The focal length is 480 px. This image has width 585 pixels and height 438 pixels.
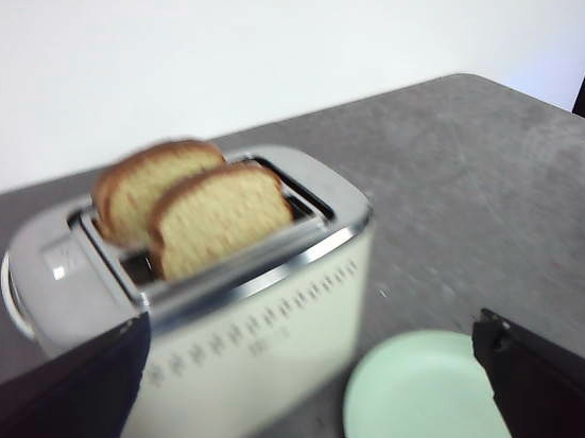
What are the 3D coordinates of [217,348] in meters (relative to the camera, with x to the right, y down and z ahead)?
(-0.049, 0.084, 0.313)

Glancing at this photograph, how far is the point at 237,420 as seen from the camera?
37.5 cm

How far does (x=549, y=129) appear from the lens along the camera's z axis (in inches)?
35.53

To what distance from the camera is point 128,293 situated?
30.2 centimetres

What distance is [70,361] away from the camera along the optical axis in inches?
4.04

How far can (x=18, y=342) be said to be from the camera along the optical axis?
494mm

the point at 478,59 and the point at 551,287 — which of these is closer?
the point at 551,287

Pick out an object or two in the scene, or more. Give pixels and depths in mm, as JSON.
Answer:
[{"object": "toaster", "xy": [195, 323], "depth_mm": 291}, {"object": "lighter bread", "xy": [223, 219], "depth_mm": 328}]

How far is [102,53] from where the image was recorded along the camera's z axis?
681mm

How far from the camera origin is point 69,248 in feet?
1.101

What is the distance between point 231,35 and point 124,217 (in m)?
0.516

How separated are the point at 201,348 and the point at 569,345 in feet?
1.316

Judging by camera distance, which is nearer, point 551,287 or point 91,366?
point 91,366

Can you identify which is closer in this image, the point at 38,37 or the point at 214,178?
the point at 214,178

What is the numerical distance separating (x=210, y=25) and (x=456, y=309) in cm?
54.1

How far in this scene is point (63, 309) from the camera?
29.1 centimetres

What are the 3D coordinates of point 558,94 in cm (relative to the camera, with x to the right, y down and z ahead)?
(82.7, -38.6, 147.8)

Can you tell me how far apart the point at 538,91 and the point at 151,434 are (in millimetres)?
1446
